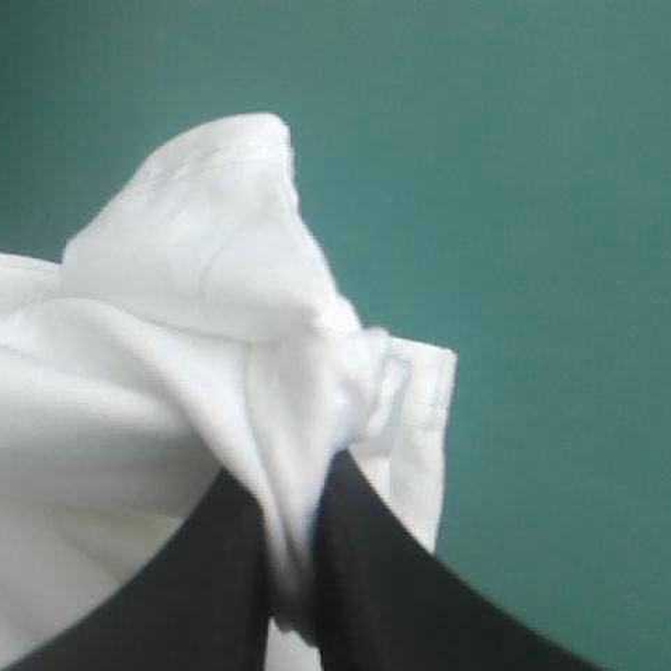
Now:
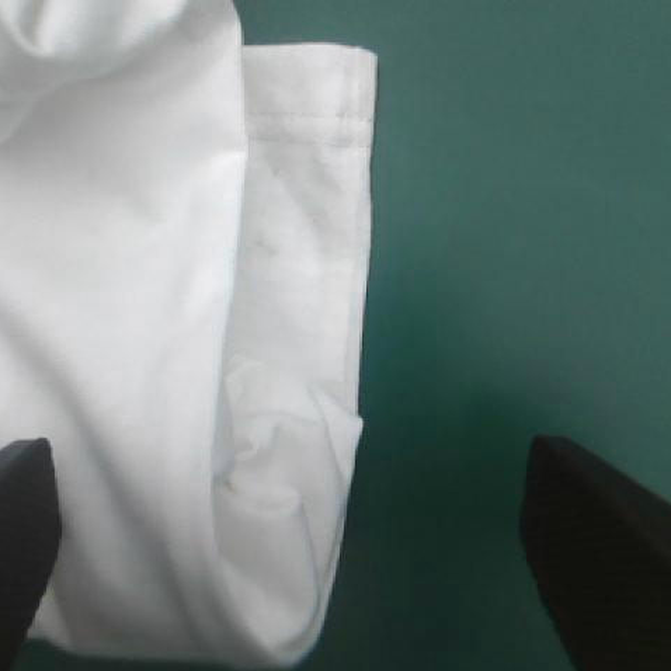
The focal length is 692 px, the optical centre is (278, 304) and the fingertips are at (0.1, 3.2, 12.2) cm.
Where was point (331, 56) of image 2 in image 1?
[431, 356]
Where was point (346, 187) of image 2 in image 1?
[428, 467]
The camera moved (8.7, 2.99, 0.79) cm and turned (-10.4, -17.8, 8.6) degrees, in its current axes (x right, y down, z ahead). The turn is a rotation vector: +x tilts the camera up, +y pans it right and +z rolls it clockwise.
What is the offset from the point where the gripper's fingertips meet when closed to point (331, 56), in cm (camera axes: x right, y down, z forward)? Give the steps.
Same point in image 1: (431, 356)
Lens distortion: small
With the camera's turn undone = (431, 356) rotated by (10.4, 17.8, -8.6) degrees = (681, 183)
Disparity in x = 681 - 331 = 350 px
Pixels from centre = 681 - 278 = 403 px
Depth = (focal length * move right - pixels from centre * move ahead) / disparity = (692 * 8.7 - 403 * 0.79) / 350 = (6020.4 - 318.37) / 350 = 5702.03 / 350 = 16.3 cm
Right of the camera = (x - centre x) * depth / focal length = (331 - 278) * 16.3 / 692 = 1.2 cm
Down from the camera = (y - centre y) * depth / focal length = (56 - 304) * 16.3 / 692 = -5.8 cm
Offset = (right, down, depth) - fingertips = (1.2, -5.8, 16.3) - (0.1, 3.2, 12.2) = (1.1, -9.0, 4.1) cm
Between the fingers? no
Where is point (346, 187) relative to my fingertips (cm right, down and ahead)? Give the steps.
Same point in image 1: (428, 467)
Lens distortion: small
With the camera's turn undone = (428, 467) rotated by (10.4, 17.8, -8.6) degrees = (687, 307)
Disparity in x = 687 - 346 = 341 px
Pixels from centre = 687 - 278 = 409 px
Depth = (focal length * move right - pixels from centre * move ahead) / disparity = (692 * 8.7 - 409 * 0.79) / 341 = (6020.4 - 323.11) / 341 = 5697.29 / 341 = 16.7 cm
Right of the camera = (x - centre x) * depth / focal length = (346 - 278) * 16.7 / 692 = 1.6 cm
Down from the camera = (y - centre y) * depth / focal length = (187 - 304) * 16.7 / 692 = -2.8 cm
Offset = (right, down, depth) - fingertips = (1.6, -2.8, 16.7) - (0.1, 3.2, 12.2) = (1.5, -6.0, 4.5) cm
Between the fingers? no
